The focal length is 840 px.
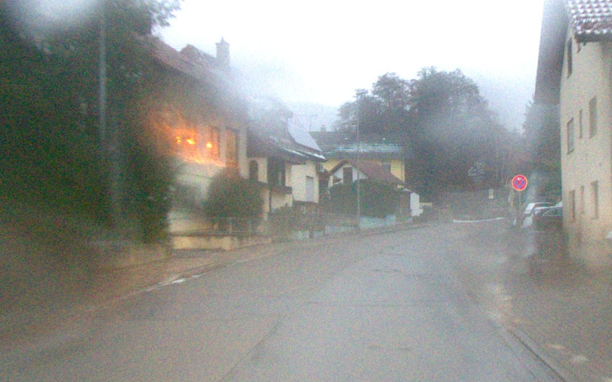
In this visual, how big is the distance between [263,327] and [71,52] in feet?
37.6

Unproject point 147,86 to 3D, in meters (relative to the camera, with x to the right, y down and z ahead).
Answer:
(-4.30, -2.69, 23.27)

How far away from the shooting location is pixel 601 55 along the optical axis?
24.7 meters

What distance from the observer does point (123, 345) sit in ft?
33.3

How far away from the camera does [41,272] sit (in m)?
19.0

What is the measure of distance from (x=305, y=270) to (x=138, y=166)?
4.93m

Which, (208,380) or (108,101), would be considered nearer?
(208,380)

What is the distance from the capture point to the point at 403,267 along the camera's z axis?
2393cm

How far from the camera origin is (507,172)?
33.6 m

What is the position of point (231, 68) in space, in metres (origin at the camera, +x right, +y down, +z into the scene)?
(-3.90, -6.13, 44.78)

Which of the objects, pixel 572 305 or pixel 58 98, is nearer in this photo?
pixel 572 305

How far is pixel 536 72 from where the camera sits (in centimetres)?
3341

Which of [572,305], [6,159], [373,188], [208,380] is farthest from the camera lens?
[373,188]

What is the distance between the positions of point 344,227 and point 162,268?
2715 centimetres

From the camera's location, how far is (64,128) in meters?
20.3

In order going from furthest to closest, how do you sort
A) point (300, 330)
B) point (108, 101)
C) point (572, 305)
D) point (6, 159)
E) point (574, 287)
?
point (108, 101), point (6, 159), point (574, 287), point (572, 305), point (300, 330)

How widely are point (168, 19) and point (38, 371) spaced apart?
16553 millimetres

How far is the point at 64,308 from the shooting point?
13196mm

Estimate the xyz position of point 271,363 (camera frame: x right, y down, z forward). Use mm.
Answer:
(-350, 1690, 8635)

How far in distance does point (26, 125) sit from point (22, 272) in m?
3.49

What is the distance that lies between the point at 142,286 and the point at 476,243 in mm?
21643

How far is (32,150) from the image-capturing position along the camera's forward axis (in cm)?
1974

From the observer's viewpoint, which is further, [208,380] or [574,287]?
[574,287]
